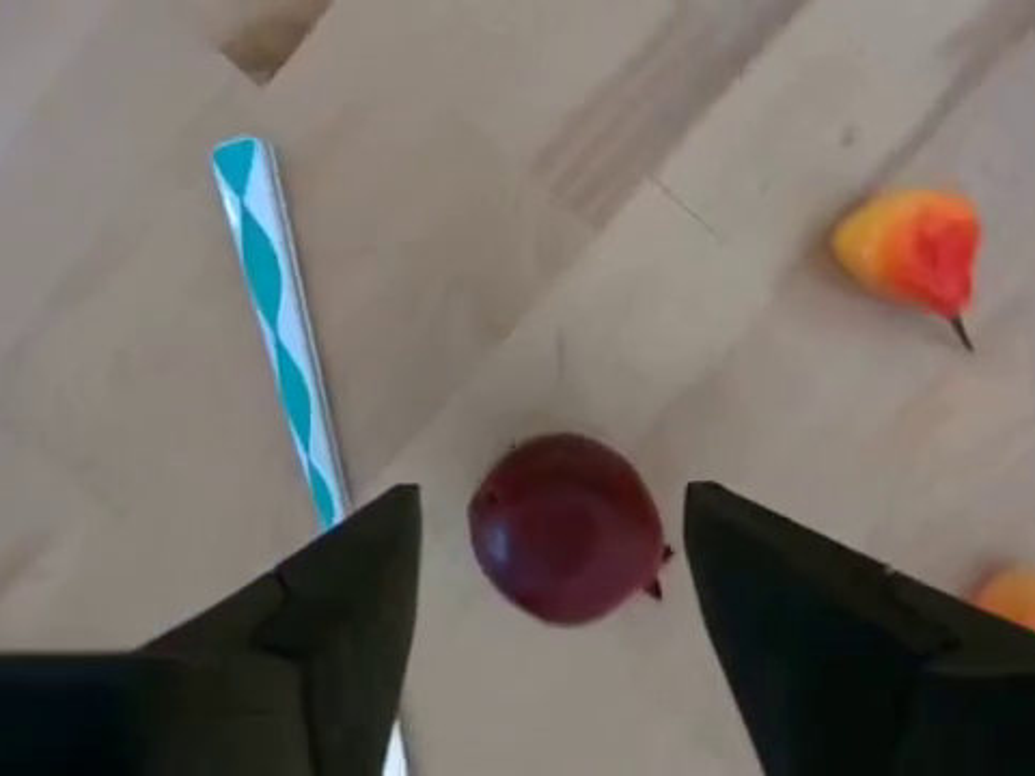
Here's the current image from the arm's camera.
> Q: distance between the dark red fruit seen at (x=566, y=529) and the pen seen at (x=277, y=320)?
3.8 inches
> Give your best guess for how wide the dark red fruit is.
1.8 inches
> Along the viewing direction, how far away is the dark red fruit?
6.3 inches
> The pen — depth?
7.5 inches
